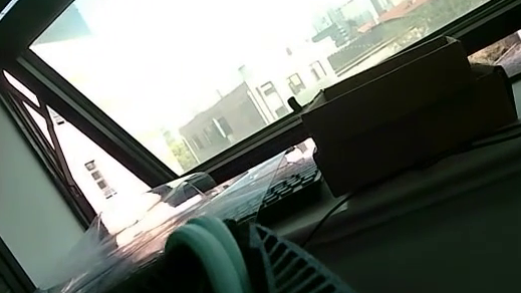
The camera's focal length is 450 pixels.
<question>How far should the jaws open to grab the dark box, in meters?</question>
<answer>Somewhere near 0.087 metres.</answer>
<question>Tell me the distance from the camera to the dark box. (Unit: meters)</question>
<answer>Roughly 0.397 metres.</answer>
